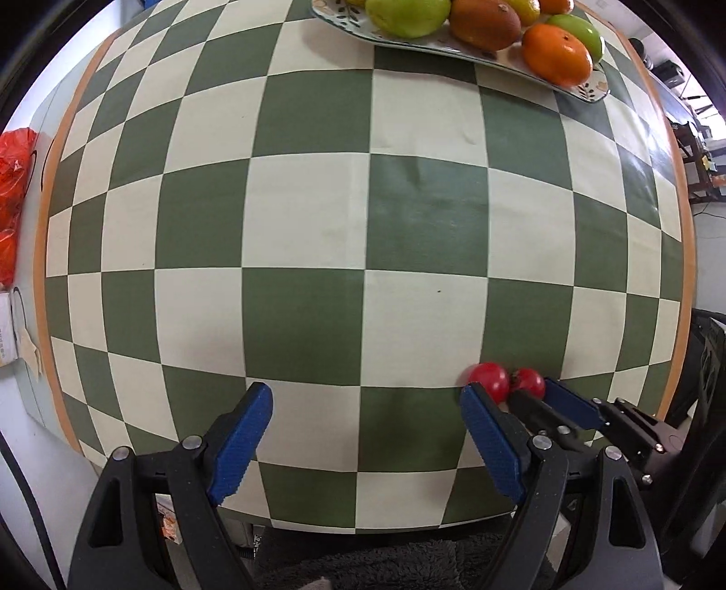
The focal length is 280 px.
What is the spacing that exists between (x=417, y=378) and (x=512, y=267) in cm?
10.0

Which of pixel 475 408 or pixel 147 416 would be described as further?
pixel 147 416

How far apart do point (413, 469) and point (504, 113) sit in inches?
11.18

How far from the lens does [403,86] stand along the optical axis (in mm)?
151

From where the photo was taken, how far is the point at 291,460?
0.186 m

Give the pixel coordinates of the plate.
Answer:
[585, 91]

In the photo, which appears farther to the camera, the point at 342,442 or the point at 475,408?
the point at 342,442

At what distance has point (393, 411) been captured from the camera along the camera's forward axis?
7.12 inches

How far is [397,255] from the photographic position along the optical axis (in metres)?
0.168

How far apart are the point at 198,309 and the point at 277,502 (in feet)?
0.576

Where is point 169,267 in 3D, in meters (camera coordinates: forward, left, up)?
(0.167, 0.145, 0.031)

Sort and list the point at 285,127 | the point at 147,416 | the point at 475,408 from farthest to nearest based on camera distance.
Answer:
the point at 147,416, the point at 285,127, the point at 475,408

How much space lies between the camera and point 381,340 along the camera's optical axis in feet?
0.572

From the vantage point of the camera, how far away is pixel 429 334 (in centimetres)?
17.4

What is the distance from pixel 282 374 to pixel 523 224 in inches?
7.68

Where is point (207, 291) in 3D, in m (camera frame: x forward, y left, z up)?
(0.170, 0.109, 0.012)

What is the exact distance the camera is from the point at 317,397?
180 mm

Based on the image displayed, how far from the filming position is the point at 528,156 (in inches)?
6.20
